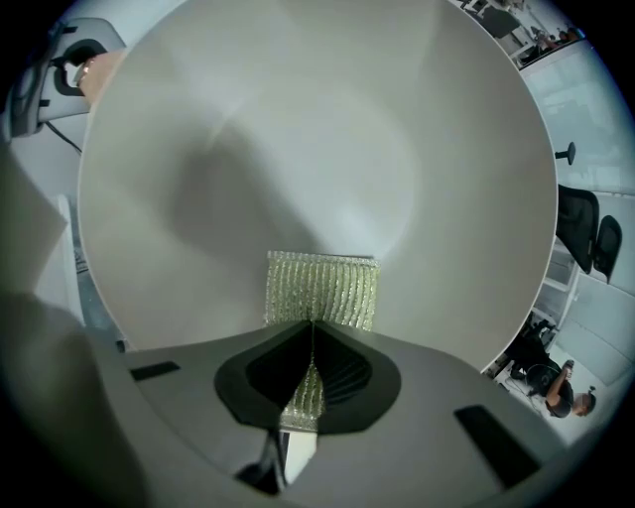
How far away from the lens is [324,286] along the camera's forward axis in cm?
11.9

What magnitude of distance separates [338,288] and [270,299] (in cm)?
5.8

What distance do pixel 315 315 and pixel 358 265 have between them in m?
0.055

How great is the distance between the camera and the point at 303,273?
0.120m

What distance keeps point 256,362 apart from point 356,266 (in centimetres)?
9.7

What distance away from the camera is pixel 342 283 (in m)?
0.119

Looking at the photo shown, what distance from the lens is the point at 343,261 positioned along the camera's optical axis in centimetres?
12.3

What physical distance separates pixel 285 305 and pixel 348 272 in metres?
0.059

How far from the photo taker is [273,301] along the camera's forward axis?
0.120m

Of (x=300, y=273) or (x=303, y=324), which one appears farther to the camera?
(x=300, y=273)

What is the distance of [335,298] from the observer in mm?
118

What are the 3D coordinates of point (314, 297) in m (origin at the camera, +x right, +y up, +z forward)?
(-0.001, -0.039, 0.118)

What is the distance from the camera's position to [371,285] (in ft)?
0.389

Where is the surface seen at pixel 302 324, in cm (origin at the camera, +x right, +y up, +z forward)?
(-1.0, -5.4, 10.0)

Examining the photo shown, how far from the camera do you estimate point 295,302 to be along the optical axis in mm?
119

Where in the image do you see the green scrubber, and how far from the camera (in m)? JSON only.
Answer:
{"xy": [321, 289], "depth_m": 0.119}
